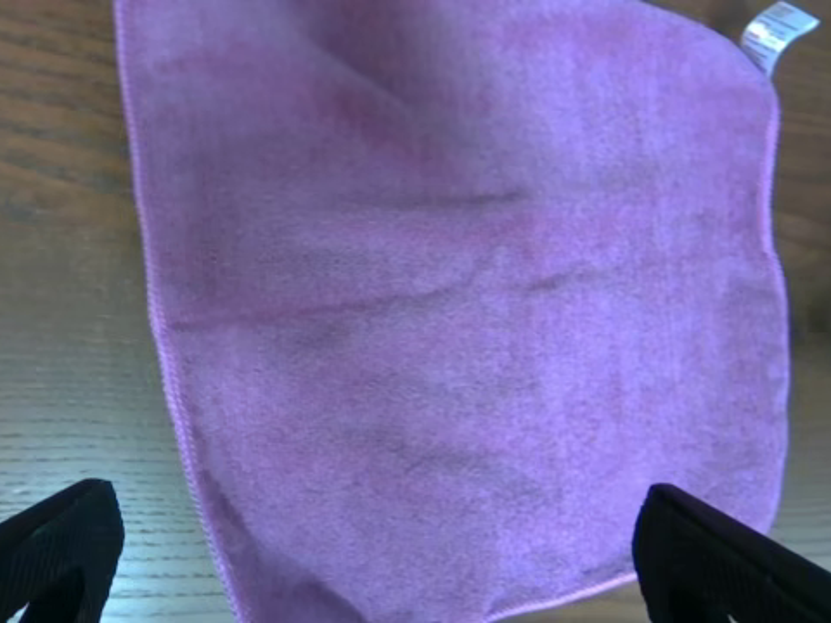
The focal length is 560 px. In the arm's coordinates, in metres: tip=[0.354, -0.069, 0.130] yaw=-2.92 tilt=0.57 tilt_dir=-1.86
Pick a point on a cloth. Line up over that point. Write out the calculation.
Cloth: pixel (473, 296)
Spot straight below the gripper: (268, 403)
Gap right in the picture ≈ 0.091 m
Gap up in the picture ≈ 0.046 m
Picture right, in the arm's axes = (cos(yaw), sin(yaw)) = (cos(-2.92), sin(-2.92)) = (-0.976, -0.220)
Picture up, in the arm's axes = (-sin(yaw), cos(yaw)) = (0.220, -0.976)
Move = gap right × picture right + gap up × picture up = 0.091 × (-0.976, -0.220) + 0.046 × (0.220, -0.976) = (-0.079, -0.065) m
Target = tip + move = (0.354, -0.069) + (-0.079, -0.065) = (0.275, -0.134) m
Length of the move = √((-0.079)² + (-0.065)²) = 0.102 m
Lined up already (within 0.02 m)? 0.102 ≥ 0.02, so no
